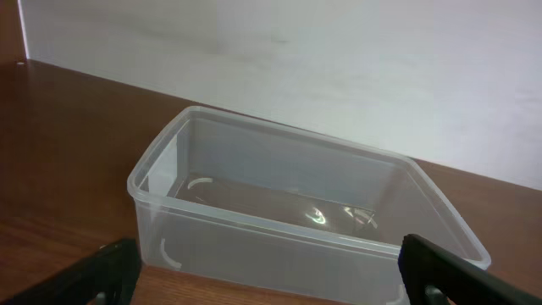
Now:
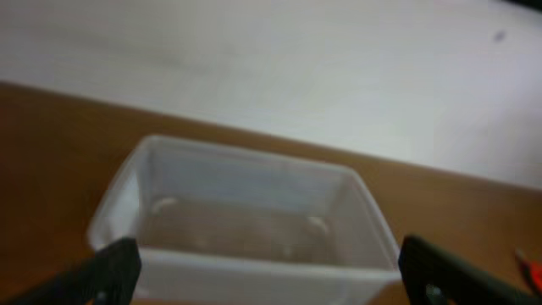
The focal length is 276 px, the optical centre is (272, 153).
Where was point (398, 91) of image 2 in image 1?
[453, 86]
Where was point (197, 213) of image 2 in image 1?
[235, 194]
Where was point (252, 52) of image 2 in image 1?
[297, 38]
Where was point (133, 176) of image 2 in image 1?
[174, 141]
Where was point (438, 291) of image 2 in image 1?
on the gripper
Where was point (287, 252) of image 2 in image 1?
hidden
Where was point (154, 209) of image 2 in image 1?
[189, 185]
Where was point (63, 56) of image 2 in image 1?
[111, 40]
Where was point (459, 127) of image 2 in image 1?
[524, 129]
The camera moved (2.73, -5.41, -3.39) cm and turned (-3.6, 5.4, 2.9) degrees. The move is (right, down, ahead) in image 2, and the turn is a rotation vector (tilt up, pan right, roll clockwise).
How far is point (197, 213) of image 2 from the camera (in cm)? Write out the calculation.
Same point in image 1: (235, 194)
Lens distortion: small
With the camera's turn undone = (235, 194) rotated by (3.6, -5.4, -2.9) degrees = (210, 179)
Parallax in y = 179 − 213 = -34 px
Pixels from centre = 179 − 153 = 26 px
Depth = (focal length × move down − pixels from centre × move ahead) / parallax = (276 × (-5.41) − 26 × (-3.39)) / (-34) = (-1493.16 − (-88.14)) / (-34) = -1405.02 / (-34) = 41.3 cm
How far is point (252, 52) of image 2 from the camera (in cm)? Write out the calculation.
Same point in image 1: (297, 38)
Lens distortion: small
With the camera's turn undone = (297, 38) rotated by (3.6, -5.4, -2.9) degrees = (265, 17)
Parallax in y = 17 − 52 = -35 px
Pixels from centre = 17 − 153 = -136 px
Depth = (focal length × move down − pixels from centre × move ahead) / parallax = (276 × (-5.41) − (-136) × (-3.39)) / (-35) = (-1493.16 − 461.04) / (-35) = -1954.2 / (-35) = 55.8 cm
